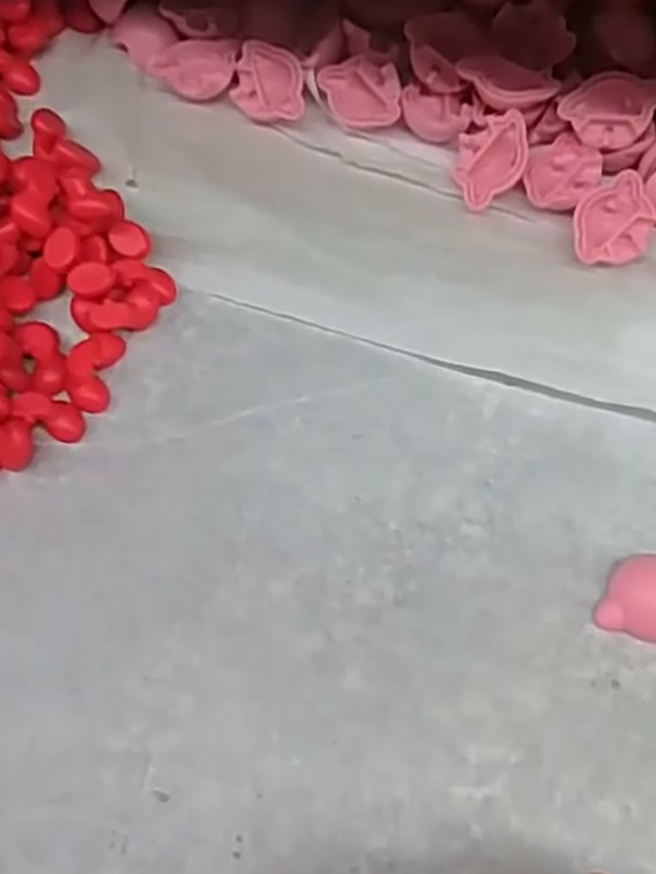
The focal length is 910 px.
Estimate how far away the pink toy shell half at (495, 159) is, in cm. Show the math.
Endpoints: (486, 116), (485, 207)
Actual size ≈ 3.5 cm
Size in the image = √((486 − 485)² + (207 − 116)²) = 91 px
Distance = focal length × actual size ÷ size in the image = 910 × 3.5 ÷ 91 = 35.0 cm
